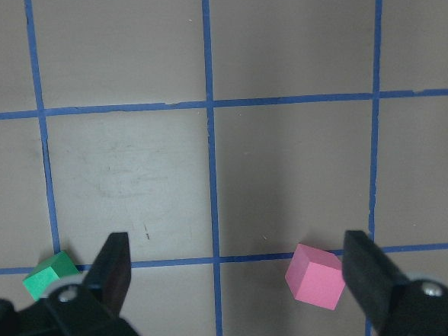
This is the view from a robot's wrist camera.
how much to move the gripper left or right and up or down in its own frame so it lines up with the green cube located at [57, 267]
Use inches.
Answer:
9.2 inches left, 7.5 inches down
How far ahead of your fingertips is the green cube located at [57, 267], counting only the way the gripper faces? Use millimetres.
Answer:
303 millimetres
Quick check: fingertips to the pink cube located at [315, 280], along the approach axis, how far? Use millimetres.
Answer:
297 millimetres
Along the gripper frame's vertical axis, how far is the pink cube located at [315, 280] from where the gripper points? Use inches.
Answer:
8.0 inches down
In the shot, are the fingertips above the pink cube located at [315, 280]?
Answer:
yes
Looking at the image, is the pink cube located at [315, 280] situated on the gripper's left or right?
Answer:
right
